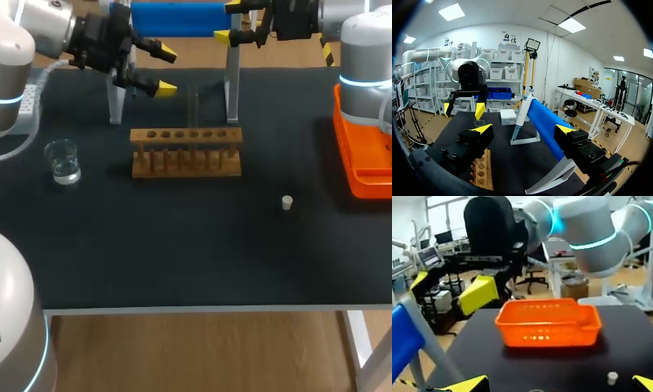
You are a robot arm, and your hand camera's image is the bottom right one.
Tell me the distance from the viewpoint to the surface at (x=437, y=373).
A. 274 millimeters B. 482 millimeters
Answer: B. 482 millimeters
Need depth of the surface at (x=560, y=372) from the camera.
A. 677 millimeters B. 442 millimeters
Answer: B. 442 millimeters
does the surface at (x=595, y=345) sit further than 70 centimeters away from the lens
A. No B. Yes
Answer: A. No
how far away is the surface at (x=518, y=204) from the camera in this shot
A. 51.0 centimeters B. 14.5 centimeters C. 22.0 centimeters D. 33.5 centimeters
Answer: D. 33.5 centimeters
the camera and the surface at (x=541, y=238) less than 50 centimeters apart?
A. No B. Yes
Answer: B. Yes
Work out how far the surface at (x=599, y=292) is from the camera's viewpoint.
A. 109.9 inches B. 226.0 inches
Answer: A. 109.9 inches
